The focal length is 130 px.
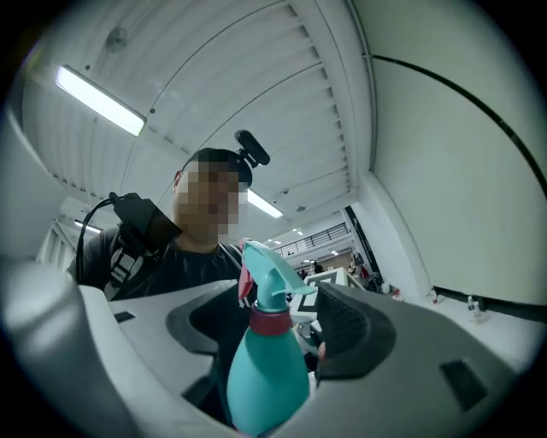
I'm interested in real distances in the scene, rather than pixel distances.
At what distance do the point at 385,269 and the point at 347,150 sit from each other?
286.0 cm

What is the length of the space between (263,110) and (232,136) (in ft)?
1.575

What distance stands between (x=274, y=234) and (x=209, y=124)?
3109 mm

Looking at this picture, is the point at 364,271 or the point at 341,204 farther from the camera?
the point at 364,271

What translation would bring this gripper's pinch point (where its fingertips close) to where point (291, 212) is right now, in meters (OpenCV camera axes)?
(0.348, -0.228, 3.160)

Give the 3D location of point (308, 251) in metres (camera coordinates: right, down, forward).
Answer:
(1.600, 1.619, 6.387)

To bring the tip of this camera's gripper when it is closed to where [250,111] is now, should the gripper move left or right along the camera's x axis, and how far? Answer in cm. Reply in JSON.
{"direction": "left", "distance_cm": 28.7}

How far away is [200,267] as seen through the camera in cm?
24.4

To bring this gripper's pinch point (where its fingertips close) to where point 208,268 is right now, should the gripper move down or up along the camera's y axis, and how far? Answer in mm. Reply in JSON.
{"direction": "down", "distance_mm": 56}

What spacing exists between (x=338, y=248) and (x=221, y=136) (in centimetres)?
673.3

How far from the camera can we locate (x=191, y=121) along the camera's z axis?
1057mm

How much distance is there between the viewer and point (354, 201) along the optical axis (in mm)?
2899

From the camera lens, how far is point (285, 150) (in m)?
1.694

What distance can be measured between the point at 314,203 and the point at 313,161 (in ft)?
4.306

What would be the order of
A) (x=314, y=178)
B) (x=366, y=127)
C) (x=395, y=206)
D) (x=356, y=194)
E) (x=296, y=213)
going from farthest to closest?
(x=296, y=213) → (x=356, y=194) → (x=314, y=178) → (x=395, y=206) → (x=366, y=127)

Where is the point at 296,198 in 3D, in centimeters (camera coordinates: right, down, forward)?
(40.5, -45.0, 277.9)

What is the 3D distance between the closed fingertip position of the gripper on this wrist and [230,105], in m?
1.632

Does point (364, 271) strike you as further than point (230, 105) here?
Yes

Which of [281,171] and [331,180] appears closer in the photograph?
[281,171]

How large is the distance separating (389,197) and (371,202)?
1.469 ft

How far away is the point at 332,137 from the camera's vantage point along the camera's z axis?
1607 mm

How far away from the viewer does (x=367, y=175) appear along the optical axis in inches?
75.06

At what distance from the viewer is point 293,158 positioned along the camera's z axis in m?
1.853

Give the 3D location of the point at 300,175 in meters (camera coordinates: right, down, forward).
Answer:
(0.404, -0.776, 2.203)

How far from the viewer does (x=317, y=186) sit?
2.568 meters

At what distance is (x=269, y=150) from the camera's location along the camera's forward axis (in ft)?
5.436

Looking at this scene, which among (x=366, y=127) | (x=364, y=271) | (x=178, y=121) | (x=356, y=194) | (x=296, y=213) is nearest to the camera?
(x=178, y=121)
